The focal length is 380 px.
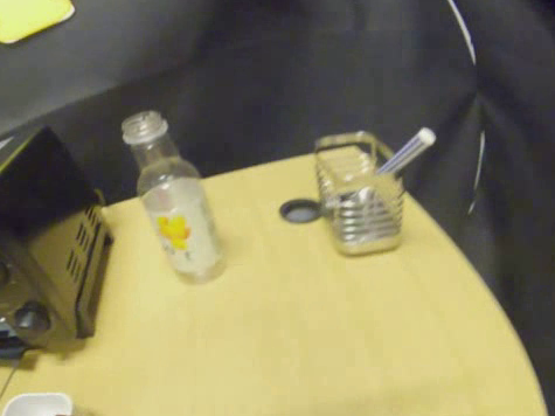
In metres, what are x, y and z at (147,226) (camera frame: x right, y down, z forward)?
(-0.182, 0.028, 0.507)

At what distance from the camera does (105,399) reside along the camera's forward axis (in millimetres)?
260

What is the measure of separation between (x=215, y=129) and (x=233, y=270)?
33.9cm

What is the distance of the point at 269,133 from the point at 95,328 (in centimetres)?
48.1

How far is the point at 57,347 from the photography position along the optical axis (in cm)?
31.7

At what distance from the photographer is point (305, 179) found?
0.56 metres

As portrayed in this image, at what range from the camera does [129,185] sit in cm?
64.2

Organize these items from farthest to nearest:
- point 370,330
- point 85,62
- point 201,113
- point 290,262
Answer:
1. point 201,113
2. point 85,62
3. point 290,262
4. point 370,330

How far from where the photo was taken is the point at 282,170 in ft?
1.96

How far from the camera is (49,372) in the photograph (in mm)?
286

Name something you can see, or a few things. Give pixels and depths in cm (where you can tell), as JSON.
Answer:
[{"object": "small dark cap", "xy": [300, 210], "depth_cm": 48.1}, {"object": "clear bottle", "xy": [180, 201]}, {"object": "wire holder", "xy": [360, 195]}]

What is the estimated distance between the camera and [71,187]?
0.41 m

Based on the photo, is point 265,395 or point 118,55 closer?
point 265,395

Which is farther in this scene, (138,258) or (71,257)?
(138,258)

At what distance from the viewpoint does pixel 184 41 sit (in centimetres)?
56.3

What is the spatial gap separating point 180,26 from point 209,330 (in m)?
0.53

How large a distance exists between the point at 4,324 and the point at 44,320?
95mm

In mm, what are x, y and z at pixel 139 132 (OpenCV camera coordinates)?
(-113, -78, 310)
